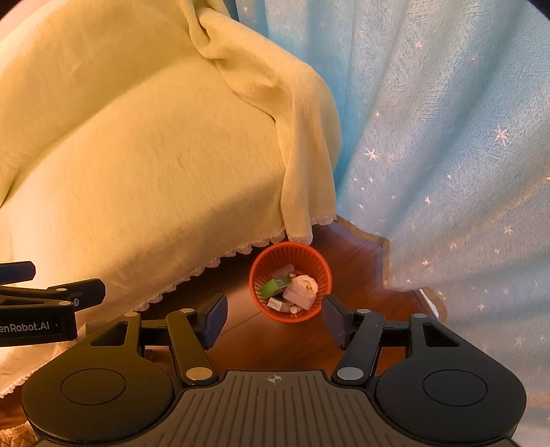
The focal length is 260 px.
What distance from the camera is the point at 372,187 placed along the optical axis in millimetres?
540

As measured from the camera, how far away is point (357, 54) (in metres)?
0.325

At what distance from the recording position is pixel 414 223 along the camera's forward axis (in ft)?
1.721

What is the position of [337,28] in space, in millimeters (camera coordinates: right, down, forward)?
(108, -359, 307)

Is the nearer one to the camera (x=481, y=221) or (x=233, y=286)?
(x=481, y=221)

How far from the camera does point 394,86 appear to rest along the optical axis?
1.024 feet

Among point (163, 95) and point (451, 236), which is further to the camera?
point (163, 95)

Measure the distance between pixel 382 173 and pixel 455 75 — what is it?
279 millimetres

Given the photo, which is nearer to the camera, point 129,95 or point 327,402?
point 327,402

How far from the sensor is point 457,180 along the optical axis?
0.345 metres

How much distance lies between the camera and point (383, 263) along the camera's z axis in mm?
762

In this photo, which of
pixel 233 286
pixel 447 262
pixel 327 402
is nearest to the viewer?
pixel 327 402

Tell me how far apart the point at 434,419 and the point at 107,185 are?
66.8 centimetres

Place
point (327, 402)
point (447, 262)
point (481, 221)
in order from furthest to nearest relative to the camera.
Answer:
1. point (447, 262)
2. point (481, 221)
3. point (327, 402)

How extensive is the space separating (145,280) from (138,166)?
0.268 m

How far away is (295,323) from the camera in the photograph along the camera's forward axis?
2.266ft

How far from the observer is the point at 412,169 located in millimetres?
407

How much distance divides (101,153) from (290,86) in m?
0.520

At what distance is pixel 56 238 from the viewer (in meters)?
0.482

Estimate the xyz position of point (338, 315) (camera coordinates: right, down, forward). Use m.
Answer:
(0.028, 0.030, 0.102)

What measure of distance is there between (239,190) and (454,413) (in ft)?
1.590

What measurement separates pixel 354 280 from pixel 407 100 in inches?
23.03

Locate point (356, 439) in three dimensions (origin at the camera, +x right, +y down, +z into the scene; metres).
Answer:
(0.016, 0.037, 0.037)
